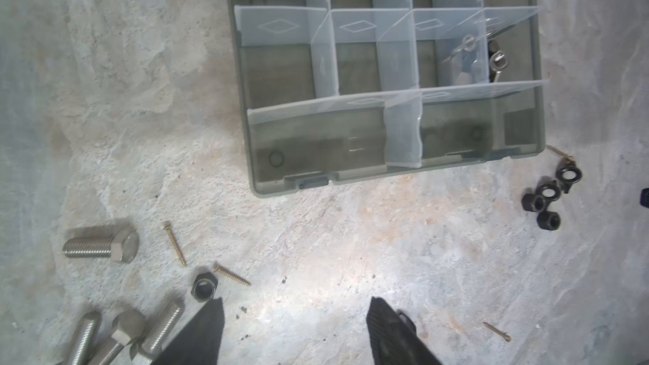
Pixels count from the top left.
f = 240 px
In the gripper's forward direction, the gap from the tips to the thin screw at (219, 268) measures 0.106 m.
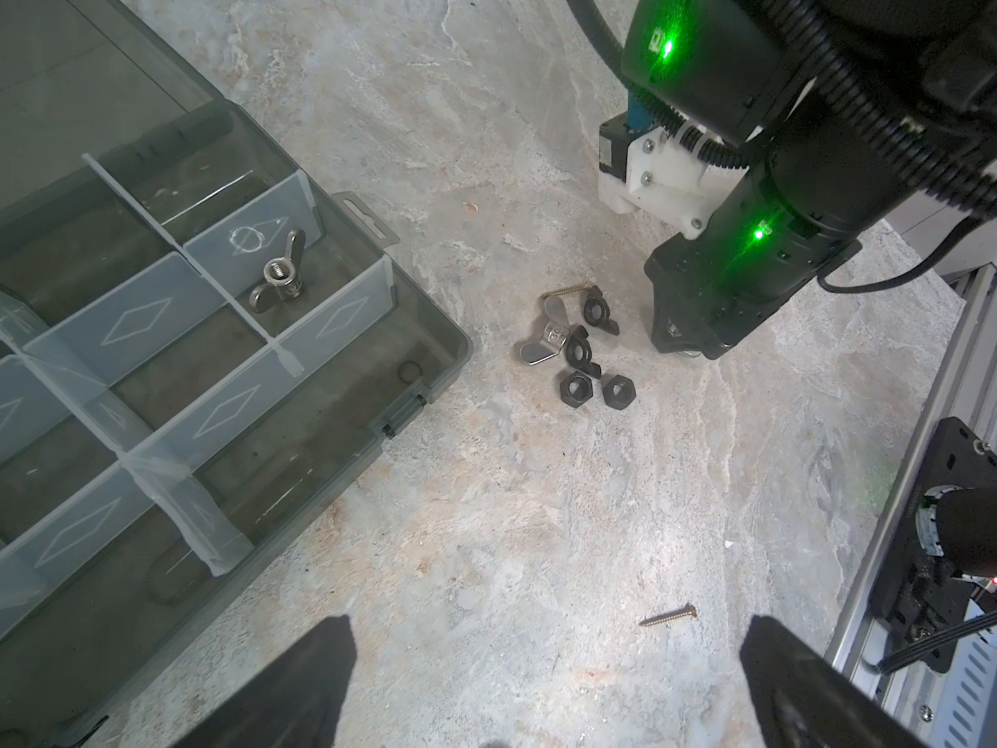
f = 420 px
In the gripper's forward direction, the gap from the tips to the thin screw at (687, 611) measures 0.130 m.
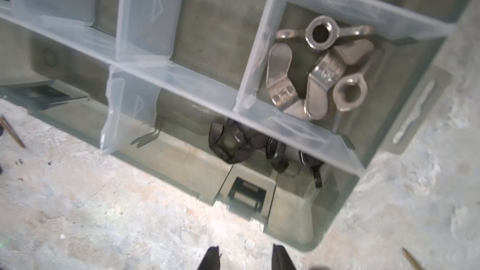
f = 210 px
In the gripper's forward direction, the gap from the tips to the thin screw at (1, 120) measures 0.166 m.
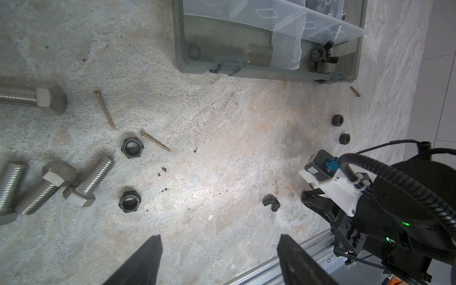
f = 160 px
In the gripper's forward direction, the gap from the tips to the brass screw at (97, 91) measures 0.110 m.
